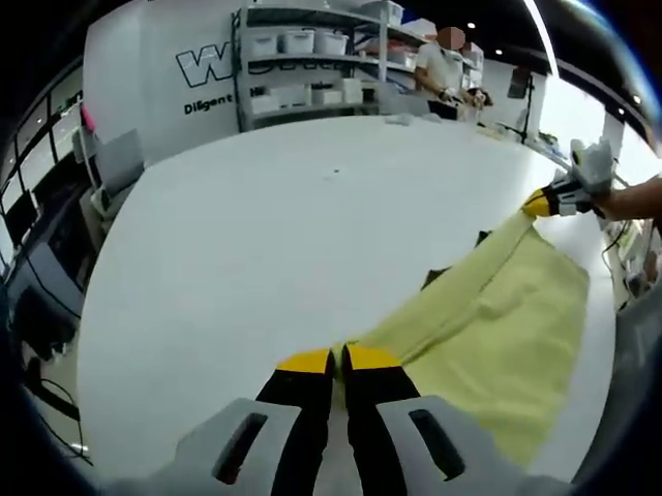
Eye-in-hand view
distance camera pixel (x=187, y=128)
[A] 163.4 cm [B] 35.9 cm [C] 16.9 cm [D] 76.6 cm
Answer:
A
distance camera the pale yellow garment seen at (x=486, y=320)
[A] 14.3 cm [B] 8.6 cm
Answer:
A
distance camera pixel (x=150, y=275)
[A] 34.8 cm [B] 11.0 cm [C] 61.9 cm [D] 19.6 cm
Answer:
D
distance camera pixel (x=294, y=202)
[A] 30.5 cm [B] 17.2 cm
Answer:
A
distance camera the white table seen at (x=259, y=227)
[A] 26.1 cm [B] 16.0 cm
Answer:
A
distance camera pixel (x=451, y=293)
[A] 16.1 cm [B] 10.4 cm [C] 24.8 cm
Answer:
A
